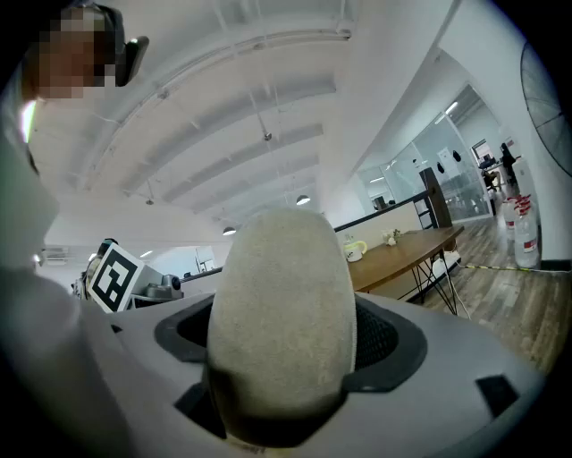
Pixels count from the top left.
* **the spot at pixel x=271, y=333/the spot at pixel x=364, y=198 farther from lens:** spot at pixel x=364, y=198
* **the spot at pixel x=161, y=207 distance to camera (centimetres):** 334
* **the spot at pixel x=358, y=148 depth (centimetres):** 231
